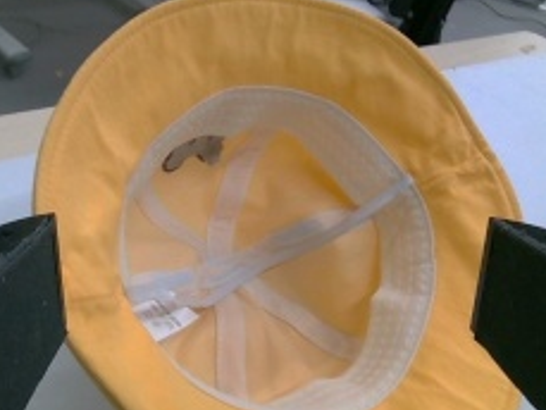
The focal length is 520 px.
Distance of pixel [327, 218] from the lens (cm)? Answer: Around 28.2 centimeters.
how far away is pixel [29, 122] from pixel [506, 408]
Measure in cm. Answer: Approximately 34.7 centimeters.
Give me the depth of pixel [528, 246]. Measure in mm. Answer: 88 millimeters.
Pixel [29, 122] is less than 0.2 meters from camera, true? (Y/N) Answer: N.
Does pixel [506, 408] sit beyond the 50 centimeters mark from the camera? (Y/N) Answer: N.
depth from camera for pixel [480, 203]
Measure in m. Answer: Depth: 0.265 meters.
